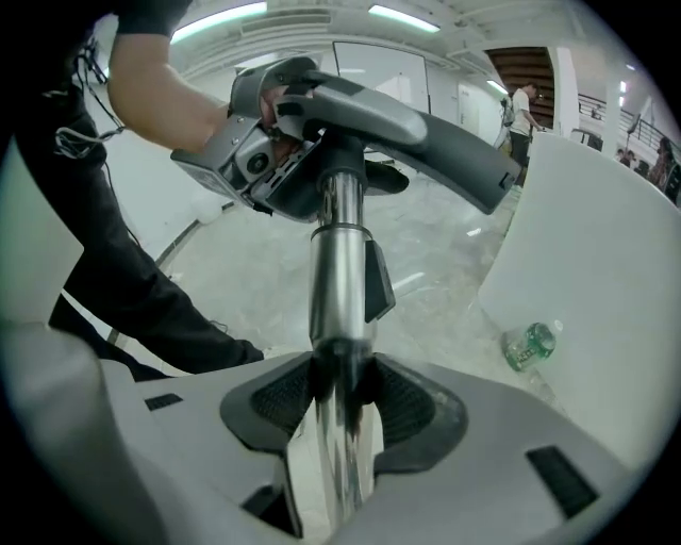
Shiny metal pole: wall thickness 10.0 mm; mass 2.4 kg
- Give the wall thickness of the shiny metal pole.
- 10.0 mm
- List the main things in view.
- metal pole, grey gripper, green can, people, white panels
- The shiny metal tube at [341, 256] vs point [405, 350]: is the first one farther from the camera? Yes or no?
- No.
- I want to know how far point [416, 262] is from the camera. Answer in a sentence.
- I'd estimate 731 mm.
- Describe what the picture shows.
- A fisheye view of a bright white room shows a shiny metal pole with a grey device on top, a person's arm and dark-trousered leg on the left, and people in the background on the right.
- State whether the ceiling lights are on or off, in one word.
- On
